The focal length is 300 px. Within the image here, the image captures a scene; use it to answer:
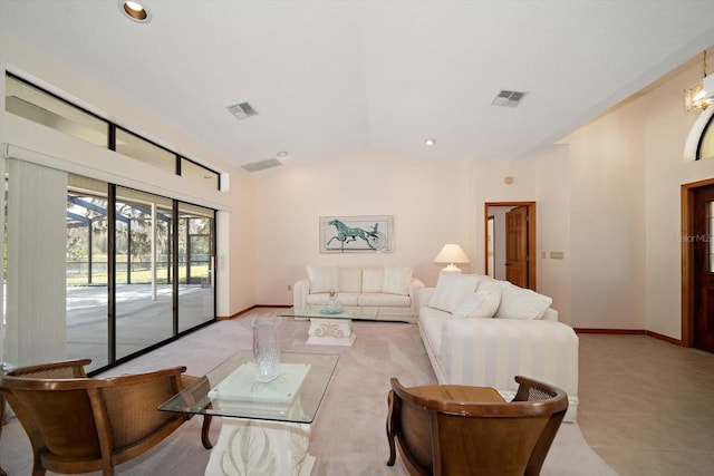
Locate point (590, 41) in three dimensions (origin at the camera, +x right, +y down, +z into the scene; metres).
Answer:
(1.78, -1.49, 2.25)

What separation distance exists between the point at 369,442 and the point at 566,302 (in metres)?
3.92

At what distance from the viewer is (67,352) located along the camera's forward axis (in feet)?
8.80

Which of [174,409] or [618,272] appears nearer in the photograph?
[174,409]

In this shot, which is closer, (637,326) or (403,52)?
(403,52)

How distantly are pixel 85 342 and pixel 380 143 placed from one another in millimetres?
4898

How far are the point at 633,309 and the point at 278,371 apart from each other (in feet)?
16.5

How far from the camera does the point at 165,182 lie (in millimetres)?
3611

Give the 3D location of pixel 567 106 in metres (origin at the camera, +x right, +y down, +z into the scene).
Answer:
(2.25, -1.41, 3.16)

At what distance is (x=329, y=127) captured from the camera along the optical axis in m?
4.54

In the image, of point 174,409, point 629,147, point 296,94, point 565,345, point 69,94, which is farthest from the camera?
point 629,147

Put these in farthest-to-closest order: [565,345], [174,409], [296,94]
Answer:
[296,94] → [565,345] → [174,409]

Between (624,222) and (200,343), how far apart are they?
19.7 ft

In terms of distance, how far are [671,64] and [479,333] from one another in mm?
2706

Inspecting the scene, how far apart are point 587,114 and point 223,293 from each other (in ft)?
18.3

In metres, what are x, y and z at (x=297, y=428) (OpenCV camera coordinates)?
(-0.31, 1.00, 1.56)

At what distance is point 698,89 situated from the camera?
2.72m

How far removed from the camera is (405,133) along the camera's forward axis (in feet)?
15.3

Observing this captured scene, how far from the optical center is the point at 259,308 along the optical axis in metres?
5.81

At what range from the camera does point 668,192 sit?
3852 mm

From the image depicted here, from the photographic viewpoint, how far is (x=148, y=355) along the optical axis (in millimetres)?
3322

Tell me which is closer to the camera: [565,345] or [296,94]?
[565,345]

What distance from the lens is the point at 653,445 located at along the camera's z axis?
1.84m
